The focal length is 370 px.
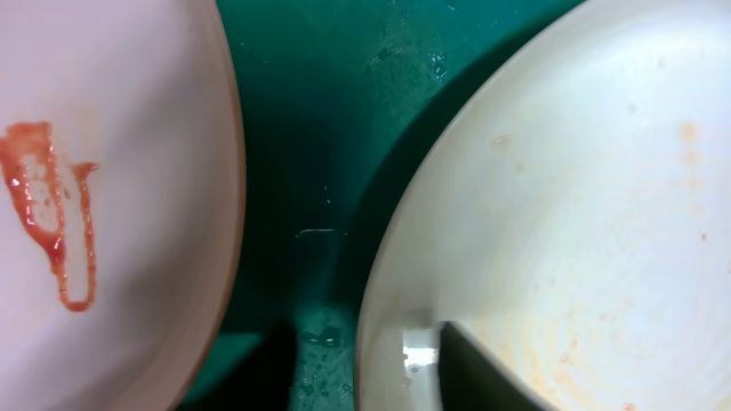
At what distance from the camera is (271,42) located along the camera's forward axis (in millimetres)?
86

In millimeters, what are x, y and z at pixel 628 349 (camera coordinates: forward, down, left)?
(116, 45, -83)

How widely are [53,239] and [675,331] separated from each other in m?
0.18

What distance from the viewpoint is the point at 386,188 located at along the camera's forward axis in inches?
3.79

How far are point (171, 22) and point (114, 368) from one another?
8.6 cm

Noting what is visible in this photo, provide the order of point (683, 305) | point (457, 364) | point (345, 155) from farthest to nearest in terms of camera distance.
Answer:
point (683, 305) > point (345, 155) > point (457, 364)

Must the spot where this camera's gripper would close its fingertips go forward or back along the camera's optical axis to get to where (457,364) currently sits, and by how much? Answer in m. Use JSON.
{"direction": "back", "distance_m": 0.023}

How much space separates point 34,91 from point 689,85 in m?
0.16

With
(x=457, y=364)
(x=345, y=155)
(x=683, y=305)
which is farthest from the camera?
(x=683, y=305)

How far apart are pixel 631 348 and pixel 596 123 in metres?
0.07

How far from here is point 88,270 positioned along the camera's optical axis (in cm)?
9.0

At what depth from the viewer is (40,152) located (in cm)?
8.3

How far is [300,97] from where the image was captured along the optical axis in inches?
3.52

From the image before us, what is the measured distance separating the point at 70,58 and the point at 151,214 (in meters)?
0.04

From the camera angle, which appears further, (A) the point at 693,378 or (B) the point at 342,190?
(A) the point at 693,378

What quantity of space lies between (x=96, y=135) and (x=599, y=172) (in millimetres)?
129

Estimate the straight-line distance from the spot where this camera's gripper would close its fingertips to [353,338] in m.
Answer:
0.01

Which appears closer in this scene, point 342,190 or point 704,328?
point 342,190

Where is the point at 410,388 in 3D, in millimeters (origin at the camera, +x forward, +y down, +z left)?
(109, 54, -13)

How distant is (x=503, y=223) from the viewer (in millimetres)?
103

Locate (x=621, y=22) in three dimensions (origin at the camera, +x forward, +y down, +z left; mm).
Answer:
(93, -47, -65)

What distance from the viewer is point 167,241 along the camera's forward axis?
8.9cm

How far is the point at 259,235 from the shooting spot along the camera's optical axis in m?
0.10

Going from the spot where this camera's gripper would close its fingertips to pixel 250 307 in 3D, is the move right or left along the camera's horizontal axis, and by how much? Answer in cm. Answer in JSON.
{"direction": "left", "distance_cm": 3.0}

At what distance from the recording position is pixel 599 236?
108 mm

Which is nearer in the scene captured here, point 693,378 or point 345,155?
point 345,155

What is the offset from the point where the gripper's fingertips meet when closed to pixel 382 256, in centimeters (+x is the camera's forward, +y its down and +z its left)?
(0.4, -2.0, -0.5)
